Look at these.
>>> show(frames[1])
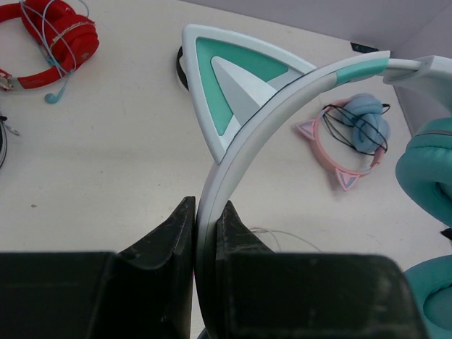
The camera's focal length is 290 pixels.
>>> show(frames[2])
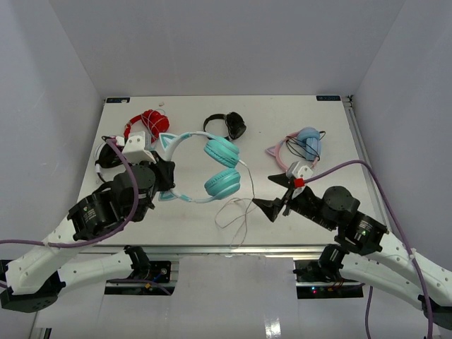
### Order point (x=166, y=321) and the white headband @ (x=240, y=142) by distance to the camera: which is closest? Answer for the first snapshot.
Point (x=166, y=321)

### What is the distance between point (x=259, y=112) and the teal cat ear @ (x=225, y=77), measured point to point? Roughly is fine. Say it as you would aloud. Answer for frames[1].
Two centimetres

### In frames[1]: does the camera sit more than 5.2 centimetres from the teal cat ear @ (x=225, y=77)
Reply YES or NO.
YES

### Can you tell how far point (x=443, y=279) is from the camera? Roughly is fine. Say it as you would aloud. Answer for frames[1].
Sixteen centimetres

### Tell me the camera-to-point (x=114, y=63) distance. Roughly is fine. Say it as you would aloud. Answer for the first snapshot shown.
Fifty-four centimetres

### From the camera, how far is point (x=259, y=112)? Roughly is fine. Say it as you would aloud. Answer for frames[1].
Eleven centimetres

